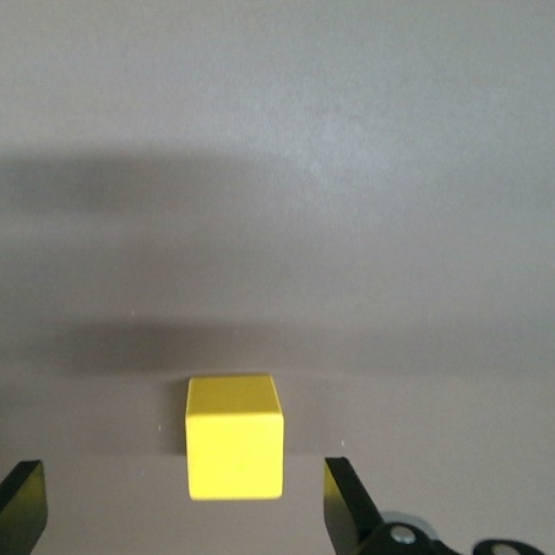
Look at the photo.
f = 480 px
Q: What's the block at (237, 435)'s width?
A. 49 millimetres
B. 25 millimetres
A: A
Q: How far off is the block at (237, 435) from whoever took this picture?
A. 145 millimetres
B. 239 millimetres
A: B
